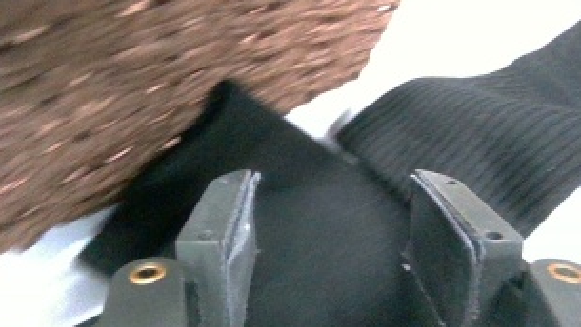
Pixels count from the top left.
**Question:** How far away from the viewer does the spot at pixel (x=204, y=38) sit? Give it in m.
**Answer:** It's roughly 0.098 metres from the lens.

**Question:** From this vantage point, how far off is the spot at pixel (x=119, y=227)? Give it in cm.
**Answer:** It's about 12.3 centimetres away.

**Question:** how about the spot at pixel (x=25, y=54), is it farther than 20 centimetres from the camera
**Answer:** No.

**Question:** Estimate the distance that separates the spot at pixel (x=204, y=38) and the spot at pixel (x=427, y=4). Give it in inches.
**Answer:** The distance is about 5.5 inches.

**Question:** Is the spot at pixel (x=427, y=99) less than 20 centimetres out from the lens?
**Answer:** Yes.

